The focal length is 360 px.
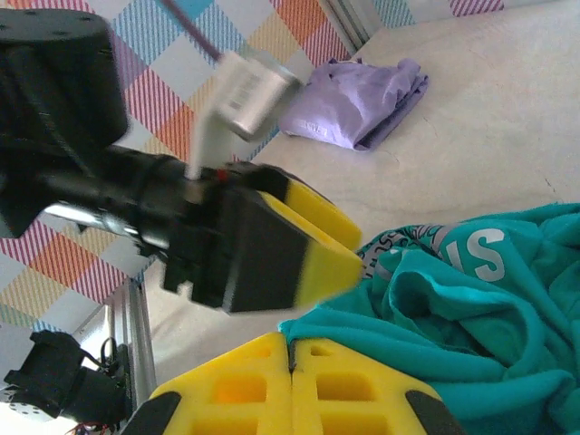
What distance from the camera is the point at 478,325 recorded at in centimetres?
18.2

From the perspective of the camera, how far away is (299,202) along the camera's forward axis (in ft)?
0.787

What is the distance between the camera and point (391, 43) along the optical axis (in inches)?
25.84

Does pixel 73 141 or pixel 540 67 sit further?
pixel 540 67

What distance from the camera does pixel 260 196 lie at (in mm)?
173

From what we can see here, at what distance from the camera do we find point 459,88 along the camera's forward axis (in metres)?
0.449

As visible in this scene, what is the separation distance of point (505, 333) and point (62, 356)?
1.553 ft

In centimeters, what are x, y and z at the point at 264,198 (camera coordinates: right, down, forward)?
(-1.0, -0.9, 17.1)

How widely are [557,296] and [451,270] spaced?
2.11 inches

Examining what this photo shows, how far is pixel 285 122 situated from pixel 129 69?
0.298 meters

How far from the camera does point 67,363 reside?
432mm

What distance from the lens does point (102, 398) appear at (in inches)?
17.89

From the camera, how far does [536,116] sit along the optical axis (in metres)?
0.347

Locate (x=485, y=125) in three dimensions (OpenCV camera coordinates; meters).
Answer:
(0.216, -0.101, 0.382)

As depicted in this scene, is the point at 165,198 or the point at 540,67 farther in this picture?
the point at 540,67

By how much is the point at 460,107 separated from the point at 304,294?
369 mm

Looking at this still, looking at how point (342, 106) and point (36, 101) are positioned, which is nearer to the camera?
point (36, 101)

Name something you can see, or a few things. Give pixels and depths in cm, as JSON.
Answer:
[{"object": "t-shirt", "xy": [435, 308], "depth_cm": 20.0}]
